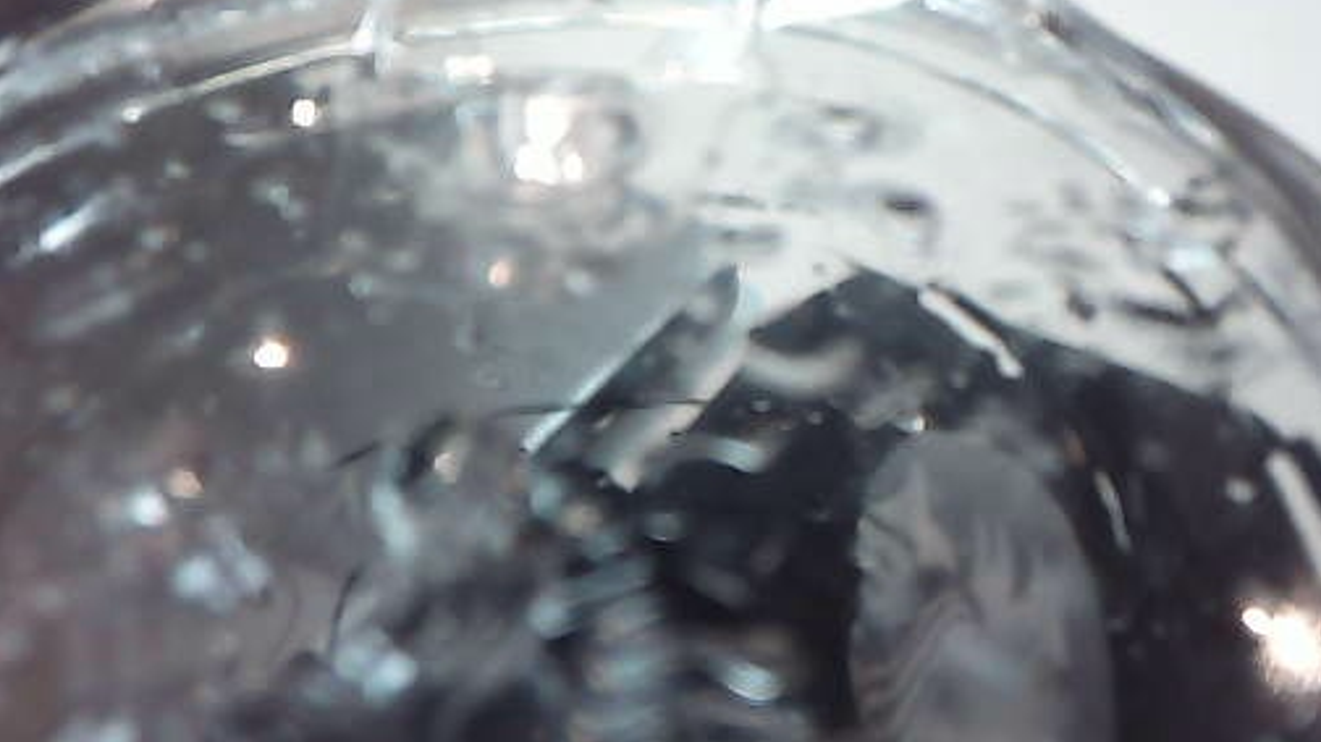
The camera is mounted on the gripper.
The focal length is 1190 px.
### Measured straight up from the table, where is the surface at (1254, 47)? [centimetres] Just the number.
0.0

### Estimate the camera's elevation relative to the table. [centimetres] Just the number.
17.2

